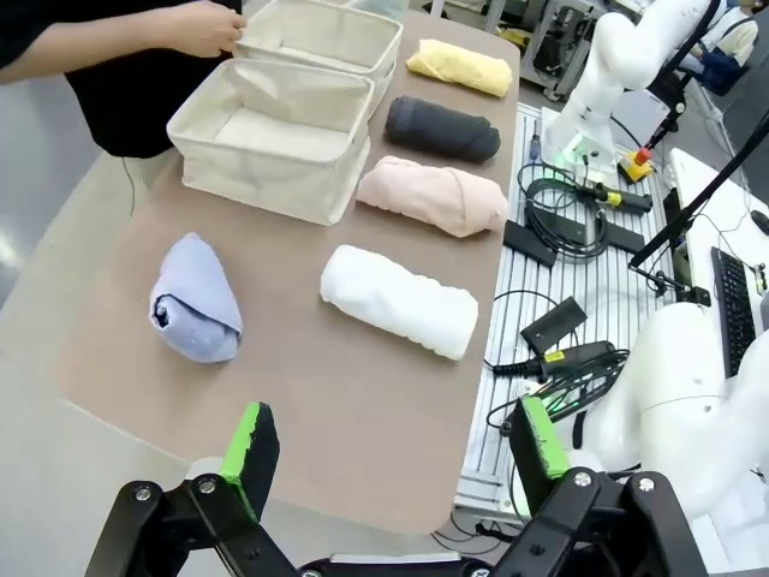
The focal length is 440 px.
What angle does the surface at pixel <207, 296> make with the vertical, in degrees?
25°
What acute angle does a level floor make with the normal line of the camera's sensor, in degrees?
62°
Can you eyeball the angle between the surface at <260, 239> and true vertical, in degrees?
90°
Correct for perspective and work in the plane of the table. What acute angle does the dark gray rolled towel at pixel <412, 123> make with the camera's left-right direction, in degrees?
9°
